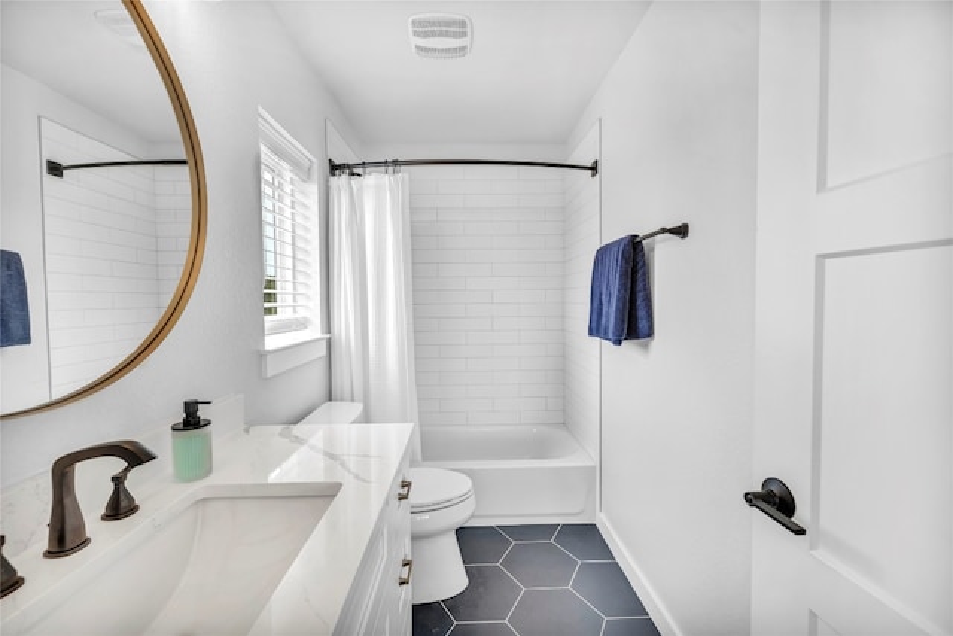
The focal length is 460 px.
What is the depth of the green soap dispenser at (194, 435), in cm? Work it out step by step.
Endpoints: (191, 399), (193, 480)
Real size ≈ 18.0 cm
Size in the image = √((193 - 191)² + (480 - 399)²) = 81 px
Depth = focal length · real size / size in the image = 460 · 18.0 / 81 = 102.2 cm
